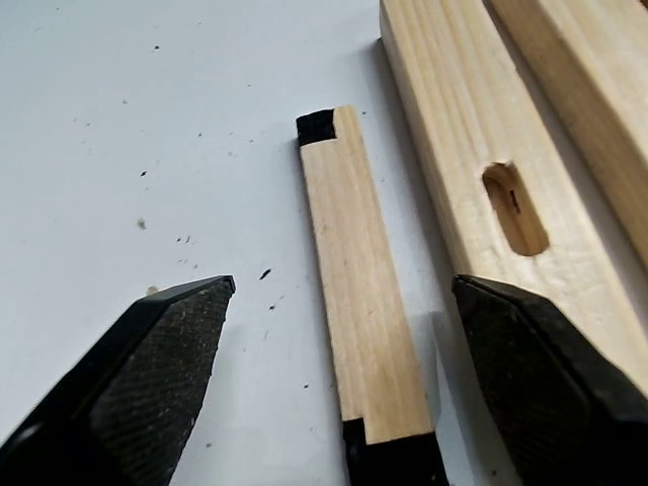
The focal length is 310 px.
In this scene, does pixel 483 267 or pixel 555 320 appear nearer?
pixel 555 320

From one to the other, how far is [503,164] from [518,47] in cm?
7.9

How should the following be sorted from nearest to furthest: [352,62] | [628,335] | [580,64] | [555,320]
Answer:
[555,320]
[628,335]
[580,64]
[352,62]

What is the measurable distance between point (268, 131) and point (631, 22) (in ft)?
0.486

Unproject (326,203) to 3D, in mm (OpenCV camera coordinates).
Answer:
(-3, -23, 117)

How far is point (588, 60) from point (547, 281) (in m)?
0.086

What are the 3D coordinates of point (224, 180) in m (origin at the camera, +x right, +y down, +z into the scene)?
(-0.049, -0.037, 0.137)

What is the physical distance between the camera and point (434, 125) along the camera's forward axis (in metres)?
0.109

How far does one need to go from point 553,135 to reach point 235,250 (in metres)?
0.137

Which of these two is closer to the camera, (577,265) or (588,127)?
(577,265)

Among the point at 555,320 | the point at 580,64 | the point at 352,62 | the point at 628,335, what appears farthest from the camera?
the point at 352,62

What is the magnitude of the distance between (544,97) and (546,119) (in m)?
0.012

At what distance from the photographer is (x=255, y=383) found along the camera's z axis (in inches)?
4.23

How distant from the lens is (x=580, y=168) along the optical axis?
0.390ft

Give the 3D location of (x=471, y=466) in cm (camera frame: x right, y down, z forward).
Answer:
(4.0, 5.9, 9.0)

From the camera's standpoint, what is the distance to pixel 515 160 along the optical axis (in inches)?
4.00

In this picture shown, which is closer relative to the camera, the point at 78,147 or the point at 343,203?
the point at 343,203

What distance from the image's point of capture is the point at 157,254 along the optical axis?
0.427 feet

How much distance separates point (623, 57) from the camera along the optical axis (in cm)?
10.7

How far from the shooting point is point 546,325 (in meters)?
0.060

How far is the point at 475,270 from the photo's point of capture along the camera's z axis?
9.6 cm

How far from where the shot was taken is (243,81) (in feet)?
0.505

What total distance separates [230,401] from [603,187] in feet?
0.514
